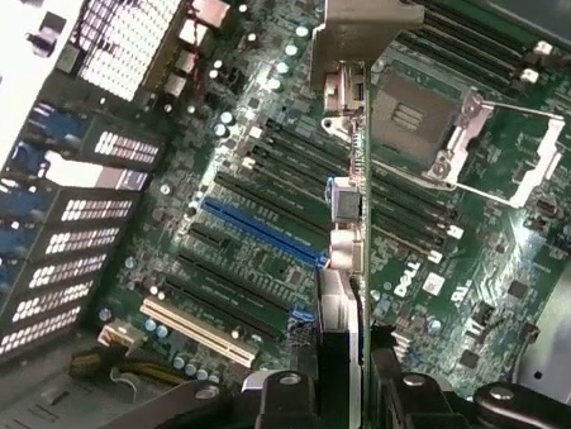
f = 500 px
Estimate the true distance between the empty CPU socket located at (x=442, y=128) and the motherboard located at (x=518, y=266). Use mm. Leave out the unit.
108
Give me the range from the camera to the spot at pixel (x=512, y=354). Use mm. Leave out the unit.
337
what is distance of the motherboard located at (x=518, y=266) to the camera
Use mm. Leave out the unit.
334
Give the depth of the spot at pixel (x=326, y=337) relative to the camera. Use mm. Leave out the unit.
138
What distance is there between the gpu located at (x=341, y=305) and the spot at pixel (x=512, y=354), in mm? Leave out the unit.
246
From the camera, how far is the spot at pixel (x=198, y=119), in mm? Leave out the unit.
356
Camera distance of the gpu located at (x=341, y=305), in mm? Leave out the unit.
147
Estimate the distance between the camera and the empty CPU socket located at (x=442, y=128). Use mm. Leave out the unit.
335
